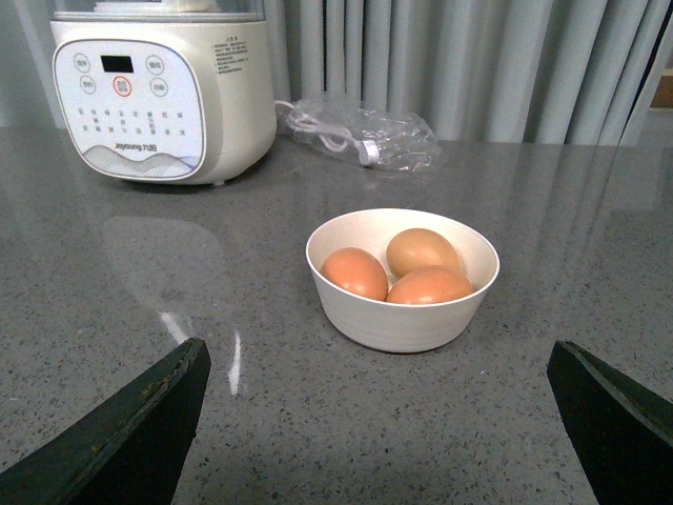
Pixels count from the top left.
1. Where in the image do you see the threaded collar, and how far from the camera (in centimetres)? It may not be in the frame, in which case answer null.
null
2. Distance of the surface at x=171, y=320 from camera < 20 centimeters?
No.
